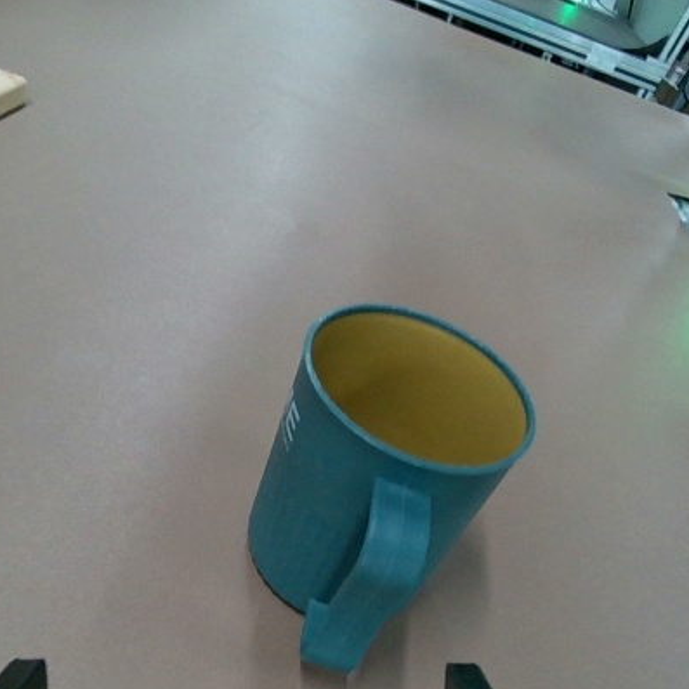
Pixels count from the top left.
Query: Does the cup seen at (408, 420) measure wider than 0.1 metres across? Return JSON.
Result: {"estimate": false}
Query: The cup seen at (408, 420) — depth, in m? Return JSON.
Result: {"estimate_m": 0.271}
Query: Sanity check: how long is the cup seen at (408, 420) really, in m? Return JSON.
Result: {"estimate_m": 0.119}
